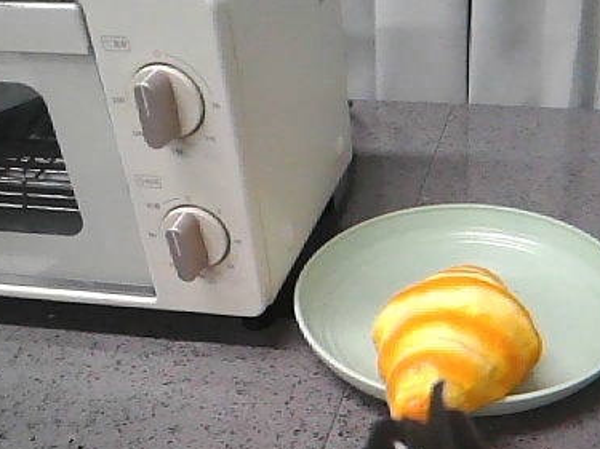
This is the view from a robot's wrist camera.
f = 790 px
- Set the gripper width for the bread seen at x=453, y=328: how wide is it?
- About 7.6 cm.
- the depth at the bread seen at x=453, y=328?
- About 35.9 cm.
